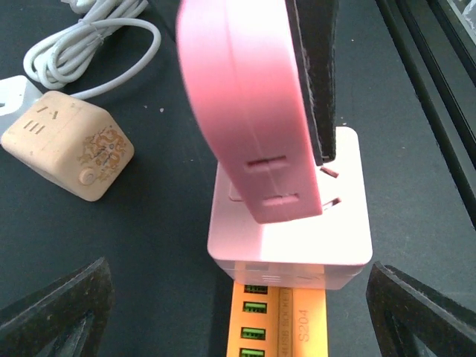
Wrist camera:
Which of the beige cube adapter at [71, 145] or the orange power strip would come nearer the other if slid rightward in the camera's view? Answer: The beige cube adapter.
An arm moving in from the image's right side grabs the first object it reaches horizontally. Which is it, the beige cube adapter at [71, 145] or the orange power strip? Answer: The orange power strip.
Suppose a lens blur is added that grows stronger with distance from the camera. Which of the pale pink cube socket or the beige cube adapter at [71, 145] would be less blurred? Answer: The pale pink cube socket.
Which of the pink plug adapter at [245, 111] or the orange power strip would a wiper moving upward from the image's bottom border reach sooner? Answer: The orange power strip.
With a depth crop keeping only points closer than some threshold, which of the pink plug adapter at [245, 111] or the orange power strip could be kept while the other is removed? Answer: The pink plug adapter.
